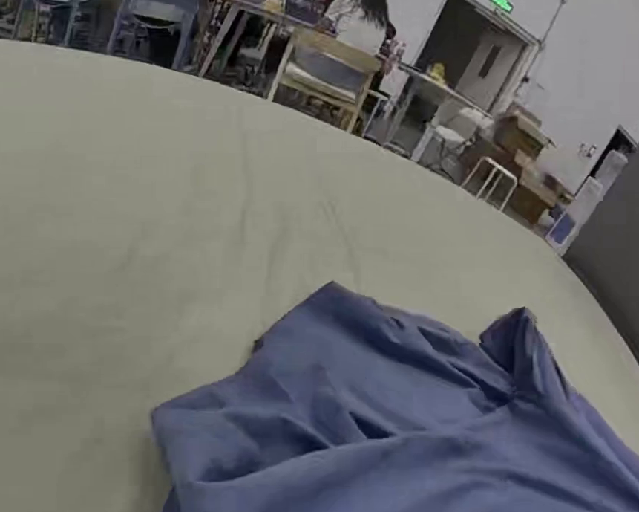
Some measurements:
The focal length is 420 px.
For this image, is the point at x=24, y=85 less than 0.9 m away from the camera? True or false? True.
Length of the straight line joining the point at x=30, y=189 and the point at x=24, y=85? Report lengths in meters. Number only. 0.397
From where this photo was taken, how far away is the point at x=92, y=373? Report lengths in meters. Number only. 0.223
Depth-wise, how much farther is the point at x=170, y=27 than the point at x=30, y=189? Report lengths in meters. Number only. 2.043
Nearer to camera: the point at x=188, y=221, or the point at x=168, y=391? point at x=168, y=391
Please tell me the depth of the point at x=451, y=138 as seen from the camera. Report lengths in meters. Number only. 3.997
